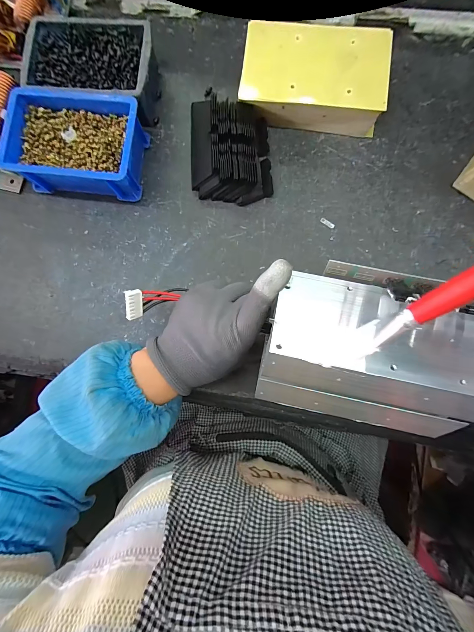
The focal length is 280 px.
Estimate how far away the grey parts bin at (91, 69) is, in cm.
34.6
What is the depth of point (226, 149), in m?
0.328
